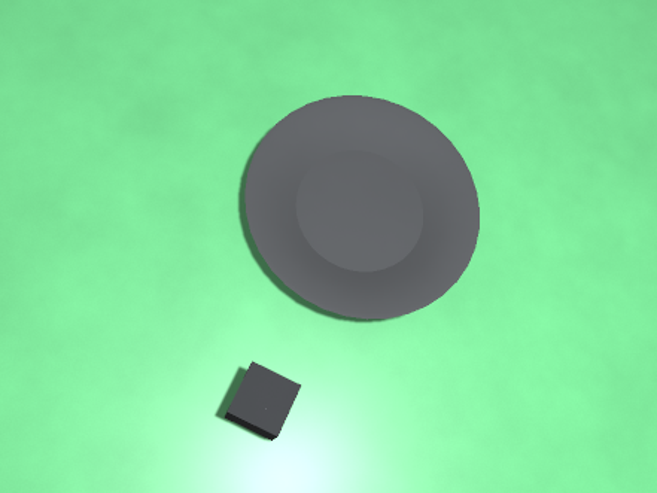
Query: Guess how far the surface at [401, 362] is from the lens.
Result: approx. 42.0 cm
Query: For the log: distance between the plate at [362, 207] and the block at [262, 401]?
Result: approx. 13.7 cm
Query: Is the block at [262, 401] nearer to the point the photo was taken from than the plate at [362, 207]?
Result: yes
